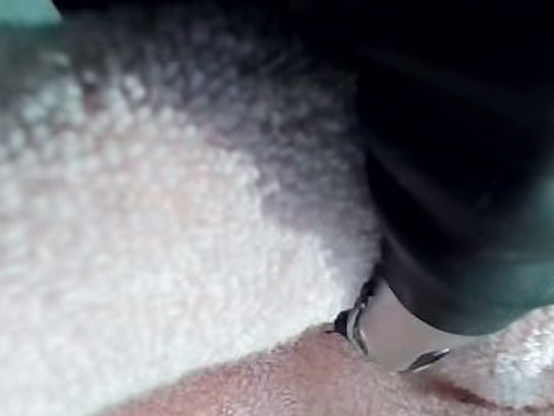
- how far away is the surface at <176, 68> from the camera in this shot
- Around 7.4 centimetres.
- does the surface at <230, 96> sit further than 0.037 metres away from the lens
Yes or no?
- yes
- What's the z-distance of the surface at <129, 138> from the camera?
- About 7.2 centimetres.
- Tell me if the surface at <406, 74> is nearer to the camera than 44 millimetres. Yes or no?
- no
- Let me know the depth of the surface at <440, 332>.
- Maybe 7.6 centimetres.
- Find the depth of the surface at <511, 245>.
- Around 6.0 centimetres.
